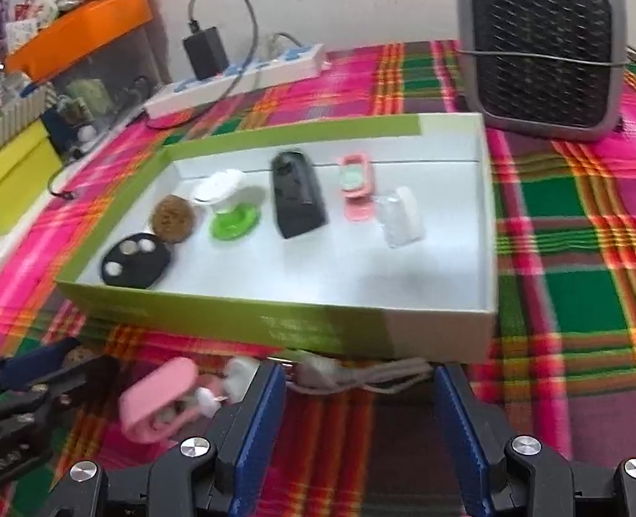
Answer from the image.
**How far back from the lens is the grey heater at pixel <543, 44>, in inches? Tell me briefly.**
Looks like 7.4 in.

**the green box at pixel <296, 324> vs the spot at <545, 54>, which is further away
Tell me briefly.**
The spot at <545, 54>.

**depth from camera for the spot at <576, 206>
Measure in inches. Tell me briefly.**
Approximately 7.2 in.

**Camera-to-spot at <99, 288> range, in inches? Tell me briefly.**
Approximately 7.1 in.

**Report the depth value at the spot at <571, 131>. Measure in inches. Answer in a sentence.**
That's 8.5 in.

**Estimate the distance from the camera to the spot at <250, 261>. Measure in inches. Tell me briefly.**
Maybe 8.6 in.

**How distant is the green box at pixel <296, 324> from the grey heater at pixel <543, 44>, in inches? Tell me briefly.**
~8.7 in

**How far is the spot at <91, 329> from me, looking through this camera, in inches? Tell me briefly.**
8.6 in or so.

